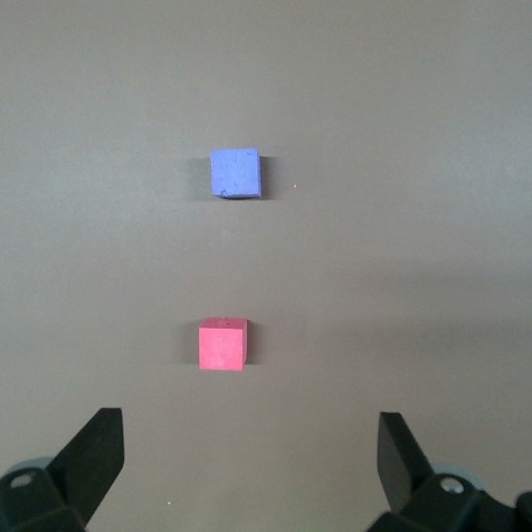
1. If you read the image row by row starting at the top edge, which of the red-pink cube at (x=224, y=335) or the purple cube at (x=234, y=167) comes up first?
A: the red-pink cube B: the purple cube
B: the purple cube
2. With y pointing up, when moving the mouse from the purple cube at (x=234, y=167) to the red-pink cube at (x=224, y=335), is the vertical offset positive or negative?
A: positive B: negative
B: negative
